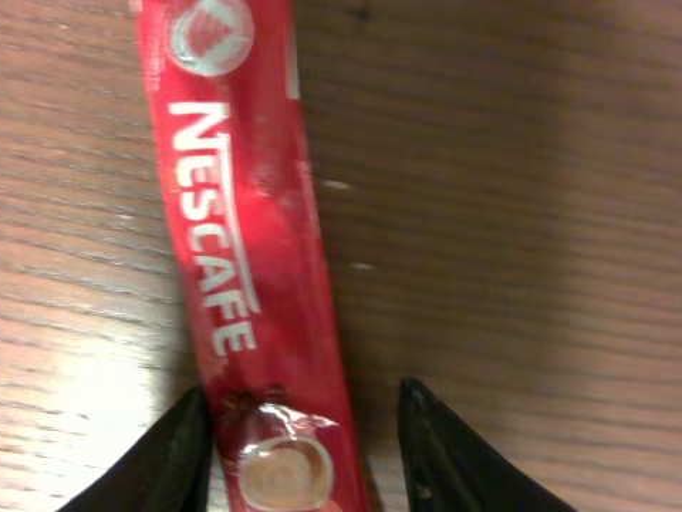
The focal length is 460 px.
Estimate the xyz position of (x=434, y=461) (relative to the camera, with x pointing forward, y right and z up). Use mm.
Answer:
(72, 14, -31)

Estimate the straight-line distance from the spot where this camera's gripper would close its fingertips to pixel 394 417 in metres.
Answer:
0.023

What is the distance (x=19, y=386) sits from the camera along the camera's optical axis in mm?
90

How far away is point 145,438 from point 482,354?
0.071 m

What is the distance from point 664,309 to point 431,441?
0.070m

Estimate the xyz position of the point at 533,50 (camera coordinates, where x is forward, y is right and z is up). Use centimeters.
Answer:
(10.1, 4.0, 4.3)

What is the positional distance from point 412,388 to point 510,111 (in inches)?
2.41

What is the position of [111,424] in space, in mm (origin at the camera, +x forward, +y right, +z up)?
(93, -49, -36)

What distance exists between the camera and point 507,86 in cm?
10.1

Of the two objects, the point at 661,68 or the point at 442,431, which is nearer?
the point at 442,431

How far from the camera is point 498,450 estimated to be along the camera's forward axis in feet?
0.346

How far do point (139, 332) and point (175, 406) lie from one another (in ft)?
0.073

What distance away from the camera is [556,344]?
4.17 inches

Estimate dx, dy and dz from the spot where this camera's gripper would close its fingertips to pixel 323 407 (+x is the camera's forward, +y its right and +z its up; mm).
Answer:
(-11, 7, 7)

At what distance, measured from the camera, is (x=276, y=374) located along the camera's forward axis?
8.2cm

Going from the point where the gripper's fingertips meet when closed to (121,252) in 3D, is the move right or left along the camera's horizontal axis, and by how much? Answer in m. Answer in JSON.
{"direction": "left", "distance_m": 0.035}

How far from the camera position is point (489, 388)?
10.4 cm

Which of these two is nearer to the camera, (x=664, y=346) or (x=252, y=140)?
(x=252, y=140)

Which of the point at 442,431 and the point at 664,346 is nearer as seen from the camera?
the point at 442,431

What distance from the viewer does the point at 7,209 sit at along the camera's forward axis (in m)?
0.088

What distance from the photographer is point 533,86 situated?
102 mm

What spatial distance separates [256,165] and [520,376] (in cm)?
7.3

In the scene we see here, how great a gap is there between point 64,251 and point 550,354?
0.106 m

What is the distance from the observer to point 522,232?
10.3cm
